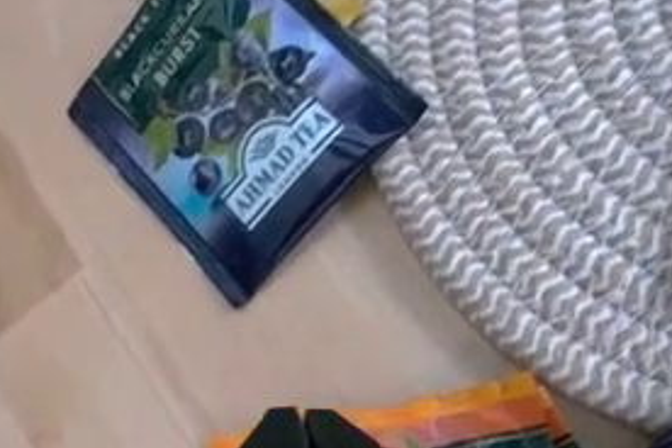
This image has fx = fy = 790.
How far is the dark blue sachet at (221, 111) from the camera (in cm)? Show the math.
Real size ≈ 6.4 cm
Edge pixels: (141, 197), (320, 7)
Apparent size = √((320 - 141)² + (197 - 7)²) = 261 px
Depth = focal length · real size / apparent size = 790 · 6.4 / 261 = 19.4 cm
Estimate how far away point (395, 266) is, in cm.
18.1
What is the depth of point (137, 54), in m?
0.207
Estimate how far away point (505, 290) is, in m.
0.167
